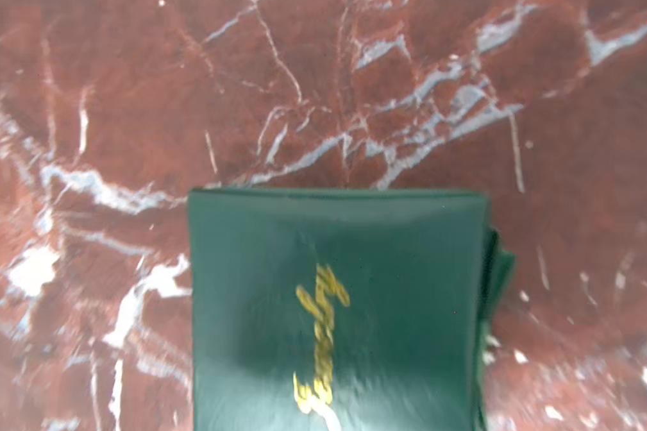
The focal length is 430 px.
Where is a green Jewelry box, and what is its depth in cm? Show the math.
Position in the image: (350, 286)
Edge pixels: (194, 347), (482, 349)
Apparent size = sqrt((482 - 194)**2 + (349 - 347)**2) = 288 px
Physical size ~ 8.4 cm
Depth = focal length * physical size / apparent size = 430 * 8.4 / 288 = 12.5 cm
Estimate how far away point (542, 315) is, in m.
0.13
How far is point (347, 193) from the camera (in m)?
0.12
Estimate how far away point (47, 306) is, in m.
0.16
